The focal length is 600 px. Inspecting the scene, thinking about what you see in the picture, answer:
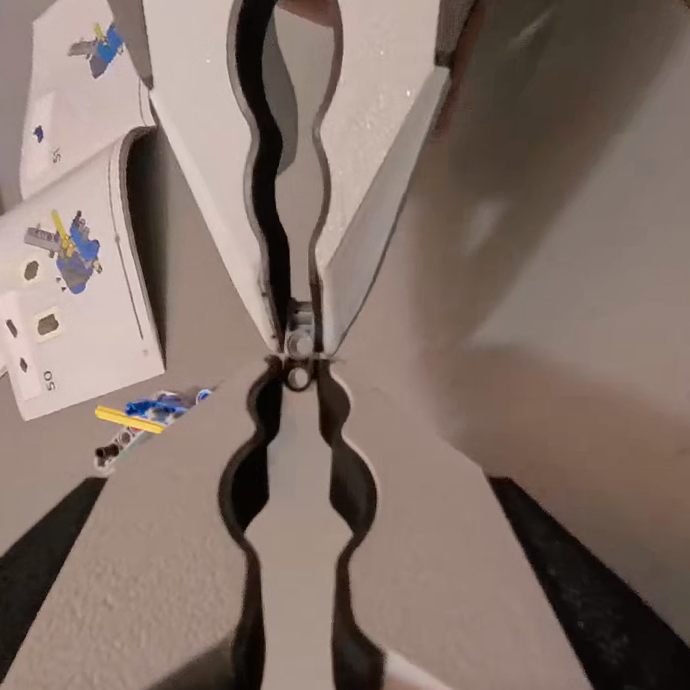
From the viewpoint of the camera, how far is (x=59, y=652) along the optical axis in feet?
0.21

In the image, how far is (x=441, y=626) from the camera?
70mm

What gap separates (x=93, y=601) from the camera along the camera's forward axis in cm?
6.9

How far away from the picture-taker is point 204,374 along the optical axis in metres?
0.25

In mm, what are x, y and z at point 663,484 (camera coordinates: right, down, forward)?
(80, 37, 155)

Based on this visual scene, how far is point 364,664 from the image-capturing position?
0.07m

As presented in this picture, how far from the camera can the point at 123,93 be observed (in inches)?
12.57

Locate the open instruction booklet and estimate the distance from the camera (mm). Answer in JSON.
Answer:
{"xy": [81, 269], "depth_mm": 278}

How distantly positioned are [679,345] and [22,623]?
6.39 inches

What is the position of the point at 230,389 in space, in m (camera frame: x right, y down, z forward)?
(-0.023, 0.010, 0.119)

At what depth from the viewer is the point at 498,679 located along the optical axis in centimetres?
6.4

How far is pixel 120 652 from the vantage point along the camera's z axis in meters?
0.06
